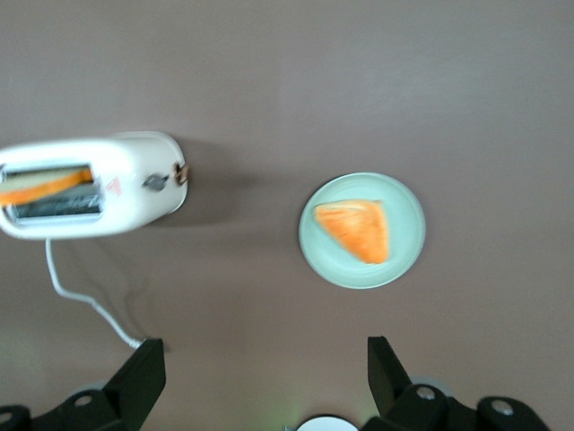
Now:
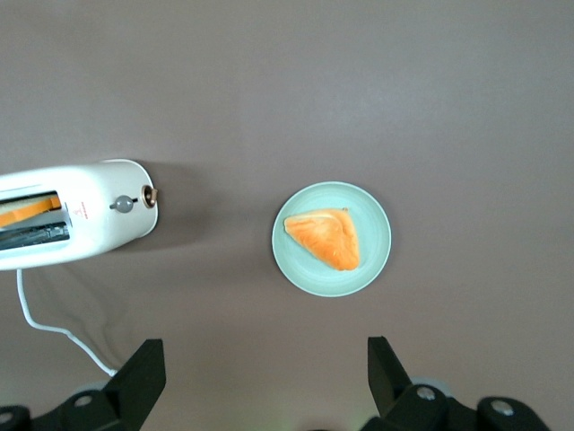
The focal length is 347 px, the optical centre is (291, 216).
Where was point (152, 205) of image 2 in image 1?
[181, 182]
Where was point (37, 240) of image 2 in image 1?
[68, 210]
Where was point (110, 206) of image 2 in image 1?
[142, 184]
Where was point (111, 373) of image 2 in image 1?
[132, 342]
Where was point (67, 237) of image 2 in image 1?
[98, 210]
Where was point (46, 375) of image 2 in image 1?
[70, 338]
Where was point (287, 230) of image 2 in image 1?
[317, 218]
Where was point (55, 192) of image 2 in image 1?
[88, 165]
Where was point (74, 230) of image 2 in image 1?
[106, 205]
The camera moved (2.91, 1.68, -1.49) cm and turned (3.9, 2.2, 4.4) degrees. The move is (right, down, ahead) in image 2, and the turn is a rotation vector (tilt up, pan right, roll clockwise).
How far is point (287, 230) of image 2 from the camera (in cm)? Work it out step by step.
Same point in image 1: (317, 218)
Lens distortion: small
With the camera's turn undone = (317, 218) rotated by (-3.9, -2.2, -4.4) degrees = (305, 240)
Parallax in x = 305 - 287 = 18 px
Pixels from centre = 305 - 291 = 14 px
Depth = (focal length * move right - pixels from centre * move ahead) / parallax = (347 * 2.91 - 14 * (-1.49)) / 18 = (1009.77 - (-20.86)) / 18 = 1030.63 / 18 = 57.3 cm
